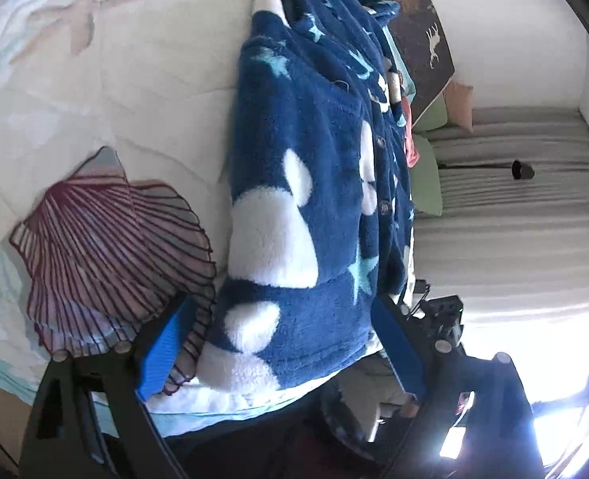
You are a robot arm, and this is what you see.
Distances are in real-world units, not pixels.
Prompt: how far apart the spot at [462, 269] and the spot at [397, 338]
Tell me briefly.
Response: Straight line: 1.53 metres.

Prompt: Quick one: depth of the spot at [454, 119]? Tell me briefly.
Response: Roughly 1.40 metres from the viewpoint.

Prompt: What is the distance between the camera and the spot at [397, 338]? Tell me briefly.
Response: About 0.09 metres.

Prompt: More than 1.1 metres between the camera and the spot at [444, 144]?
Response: Yes.

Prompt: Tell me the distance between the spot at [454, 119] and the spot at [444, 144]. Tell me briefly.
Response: The distance is about 0.24 metres.

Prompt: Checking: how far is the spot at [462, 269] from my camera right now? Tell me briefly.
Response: It's about 1.24 metres away.

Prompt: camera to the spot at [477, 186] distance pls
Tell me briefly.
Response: Roughly 1.34 metres.

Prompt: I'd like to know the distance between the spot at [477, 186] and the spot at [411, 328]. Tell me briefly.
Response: About 1.81 metres.

